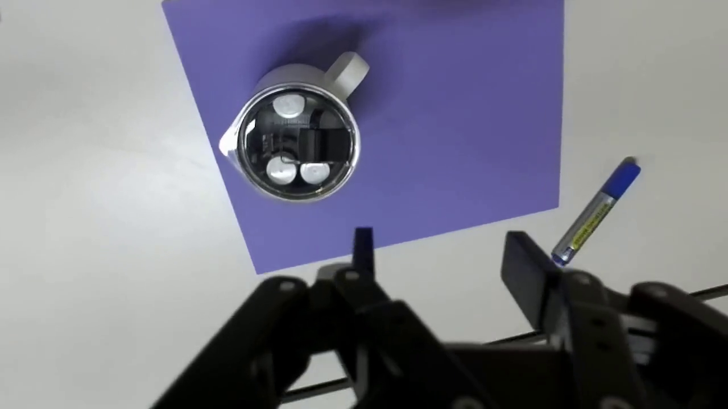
Camera-to-purple sheet at column 455, row 130 range? A rough figure will do. Don't guess: give "absent" if it isn't shown.
399 mm.
Point to a blue marker pen, then give the depth in mm. Don't guess: give "absent" if it isn't shown.
column 594, row 216, 450 mm
The point at column 272, row 27 is how far from the camera? A rough figure will do.
339 mm.
